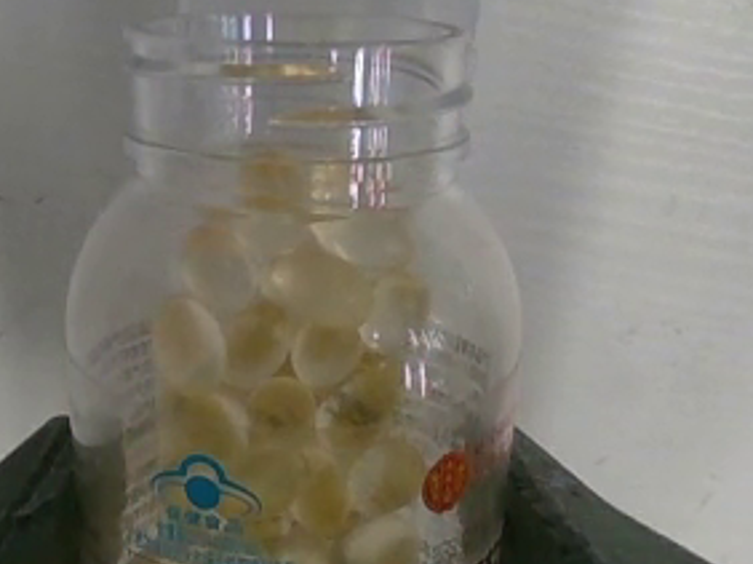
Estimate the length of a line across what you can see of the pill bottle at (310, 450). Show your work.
Real size ~ 4.6 cm
Edge pixels: (78, 450), (506, 450)
Size in pixels = 506 - 78 = 428 px
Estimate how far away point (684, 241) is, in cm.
18.3
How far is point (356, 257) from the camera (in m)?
0.099
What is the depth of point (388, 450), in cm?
10.1
